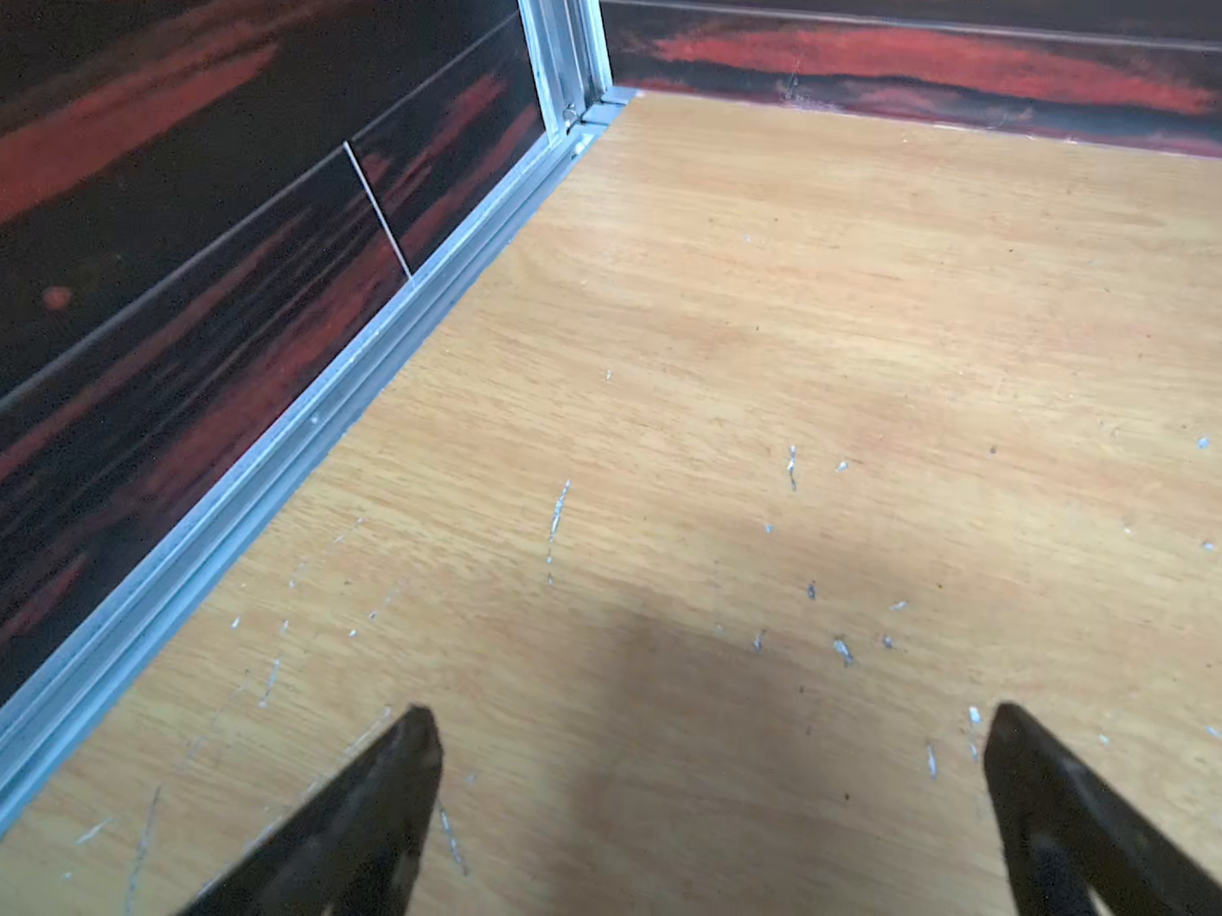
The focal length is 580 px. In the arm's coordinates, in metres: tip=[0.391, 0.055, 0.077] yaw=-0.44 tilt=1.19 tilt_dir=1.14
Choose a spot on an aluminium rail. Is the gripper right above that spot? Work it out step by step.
Aluminium rail: pixel (254, 499)
Going straight down, the gripper lands at: (696, 804)
Gap right in the image: about -0.204 m
Gap up in the image: about 0.122 m
Image right, in the arm's axes = (cos(yaw), sin(yaw)) = (cos(-0.44), sin(-0.44)) = (0.905, -0.426)
Image up, in the arm's axes = (-sin(yaw), cos(yaw)) = (0.426, 0.905)
Move = gap right * image right + gap up * image up = -0.204 * (0.905, -0.426) + 0.122 * (0.426, 0.905) = (-0.133, 0.197) m
Goal = tip + move = (0.391, 0.055) + (-0.133, 0.197) = (0.258, 0.252) m
Length of the move = sqrt((-0.133)^2 + 0.197^2) = 0.238 m
Lined up (within 0.02 m)? 0.238 >= 0.02, so no
